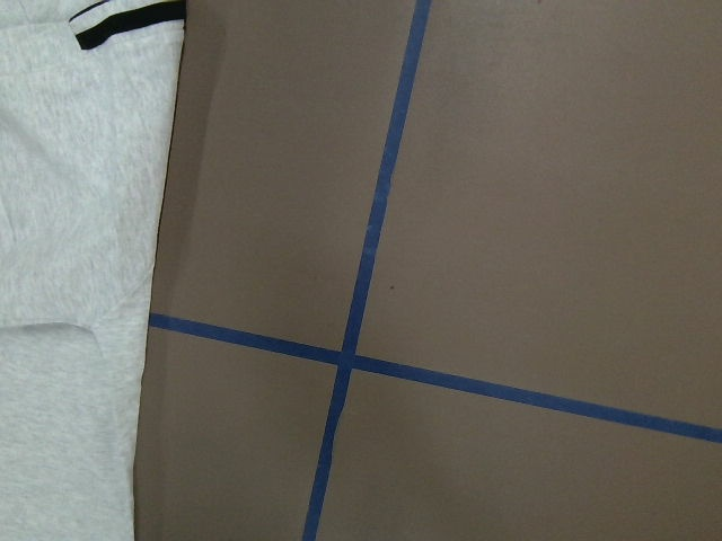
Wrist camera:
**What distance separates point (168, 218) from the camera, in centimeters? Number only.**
36.3

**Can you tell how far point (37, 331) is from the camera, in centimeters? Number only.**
36.7

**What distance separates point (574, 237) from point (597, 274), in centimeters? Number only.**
3.0

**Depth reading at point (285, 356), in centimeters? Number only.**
36.7

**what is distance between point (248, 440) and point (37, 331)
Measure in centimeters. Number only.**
16.7

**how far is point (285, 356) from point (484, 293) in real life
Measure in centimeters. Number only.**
14.5

